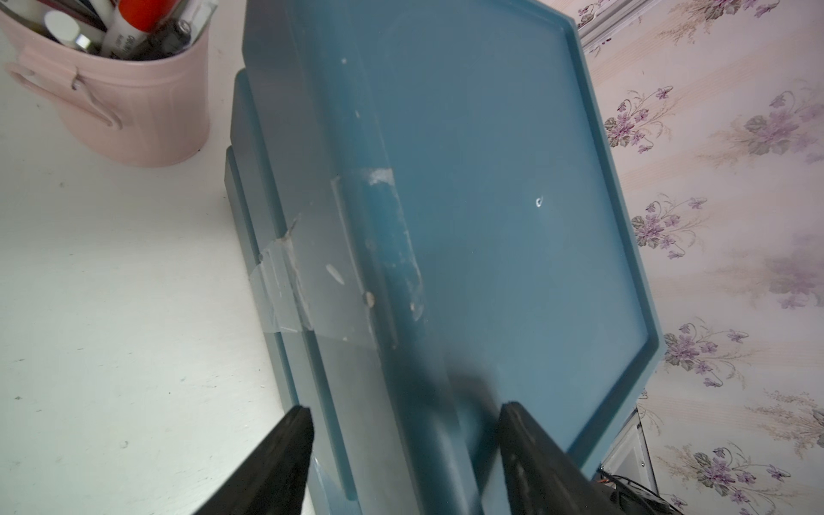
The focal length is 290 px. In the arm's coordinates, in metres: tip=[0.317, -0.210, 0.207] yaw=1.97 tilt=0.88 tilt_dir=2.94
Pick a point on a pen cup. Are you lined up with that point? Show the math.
Pen cup: at (133, 108)
Spot straight below the gripper: (406, 416)
Offset right in the picture ≈ -0.108 m
Offset up in the picture ≈ 0.145 m
Picture right, in the arm's axes = (cos(yaw), sin(yaw)) = (cos(1.97), sin(1.97)) = (-0.389, 0.921)
Picture up, in the arm's axes = (-sin(yaw), cos(yaw)) = (-0.921, -0.389)
Move = offset right × picture right + offset up × picture up = -0.108 × (-0.389, 0.921) + 0.145 × (-0.921, -0.389) = (-0.092, -0.156) m
Goal = tip + move = (0.317, -0.210) + (-0.092, -0.156) = (0.225, -0.366) m
Length of the move = √((-0.092)² + (-0.156)²) = 0.181 m
Lined up (within 0.02 m)? 0.181 ≥ 0.02, so no
